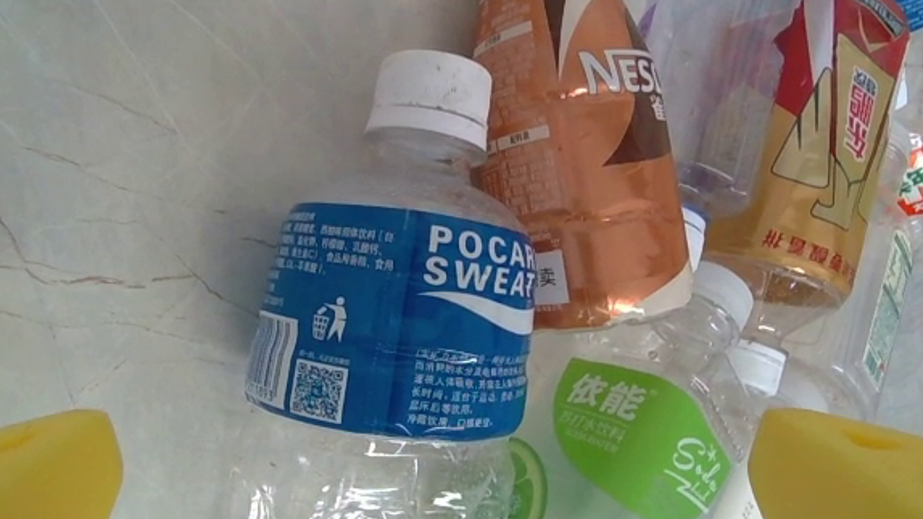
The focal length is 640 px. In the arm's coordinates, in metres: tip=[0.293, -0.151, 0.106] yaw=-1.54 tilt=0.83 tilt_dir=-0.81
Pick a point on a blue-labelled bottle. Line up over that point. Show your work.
Blue-labelled bottle: pixel (385, 379)
Where the gripper would land: (288, 386)
Offset right in the image ~ 0.015 m
Offset up in the image ~ 0.002 m
Image right, in the arm's axes = (cos(yaw), sin(yaw)) = (cos(-1.54), sin(-1.54)) = (0.031, -1.000)
Image up, in the arm's axes = (-sin(yaw), cos(yaw)) = (1.000, 0.031)
Move = offset right * image right + offset up * image up = 0.015 * (0.031, -1.000) + 0.002 * (1.000, 0.031) = (0.002, -0.015) m
Goal = tip + move = (0.293, -0.151) + (0.002, -0.015) = (0.295, -0.166) m
Length of the move = sqrt(0.002**2 + (-0.015)**2) = 0.015 m
Lined up already (within 0.02 m)? 0.015 < 0.02, so yes
